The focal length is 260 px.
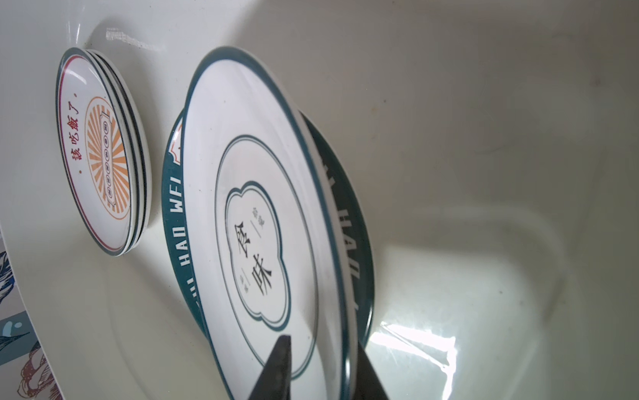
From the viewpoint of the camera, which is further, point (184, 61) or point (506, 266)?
point (184, 61)

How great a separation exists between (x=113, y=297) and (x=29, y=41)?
256 millimetres

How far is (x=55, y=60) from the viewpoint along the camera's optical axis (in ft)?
0.884

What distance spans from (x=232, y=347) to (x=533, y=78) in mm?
206

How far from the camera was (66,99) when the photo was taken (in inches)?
10.59

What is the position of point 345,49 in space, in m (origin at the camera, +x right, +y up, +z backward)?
(0.011, 0.058, -0.107)

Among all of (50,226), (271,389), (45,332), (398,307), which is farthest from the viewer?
(50,226)

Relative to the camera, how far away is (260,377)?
7.3 cm

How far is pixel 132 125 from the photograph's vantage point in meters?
0.200

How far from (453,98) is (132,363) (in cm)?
32.0

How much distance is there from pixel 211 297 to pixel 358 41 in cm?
18.6

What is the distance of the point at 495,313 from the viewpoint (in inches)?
3.93

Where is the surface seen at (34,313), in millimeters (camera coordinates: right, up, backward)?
(-294, -109, -264)

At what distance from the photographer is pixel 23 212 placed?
0.292 m

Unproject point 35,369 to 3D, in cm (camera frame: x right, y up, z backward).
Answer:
(-62.5, -34.9, -56.3)

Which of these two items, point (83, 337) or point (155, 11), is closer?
point (155, 11)

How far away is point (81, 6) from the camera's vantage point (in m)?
0.235

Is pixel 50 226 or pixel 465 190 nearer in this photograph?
pixel 465 190

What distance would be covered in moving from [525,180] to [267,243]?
0.109 meters

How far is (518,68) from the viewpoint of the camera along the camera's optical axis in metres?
0.081

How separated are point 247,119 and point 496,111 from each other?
0.312 feet

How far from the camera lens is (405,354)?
0.404 ft

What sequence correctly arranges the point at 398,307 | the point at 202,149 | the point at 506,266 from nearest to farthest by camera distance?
the point at 506,266
the point at 398,307
the point at 202,149
